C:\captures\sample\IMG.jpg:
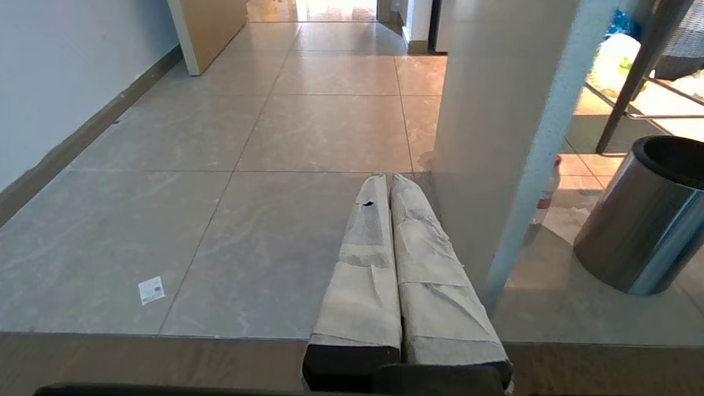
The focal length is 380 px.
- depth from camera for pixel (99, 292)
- 90 centimetres
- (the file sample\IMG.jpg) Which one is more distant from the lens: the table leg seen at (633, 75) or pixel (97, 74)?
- pixel (97, 74)
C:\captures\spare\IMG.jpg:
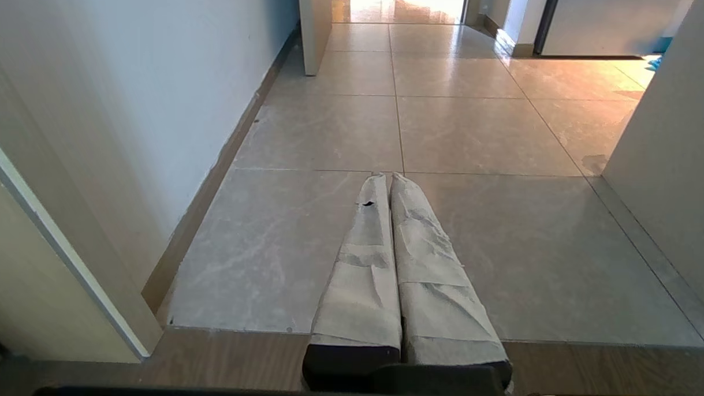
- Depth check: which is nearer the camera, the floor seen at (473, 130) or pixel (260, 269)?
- pixel (260, 269)
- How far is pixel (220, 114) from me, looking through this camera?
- 126 centimetres
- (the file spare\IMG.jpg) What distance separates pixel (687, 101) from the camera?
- 94 centimetres
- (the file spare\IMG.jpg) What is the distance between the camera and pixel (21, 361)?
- 75 centimetres
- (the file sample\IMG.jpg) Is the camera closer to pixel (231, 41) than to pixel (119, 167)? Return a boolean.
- false
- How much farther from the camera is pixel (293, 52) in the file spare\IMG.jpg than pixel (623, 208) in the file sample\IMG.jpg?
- 141 centimetres
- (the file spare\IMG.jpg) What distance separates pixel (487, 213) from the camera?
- 113 centimetres
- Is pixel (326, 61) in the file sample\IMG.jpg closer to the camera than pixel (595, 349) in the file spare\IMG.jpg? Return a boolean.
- false
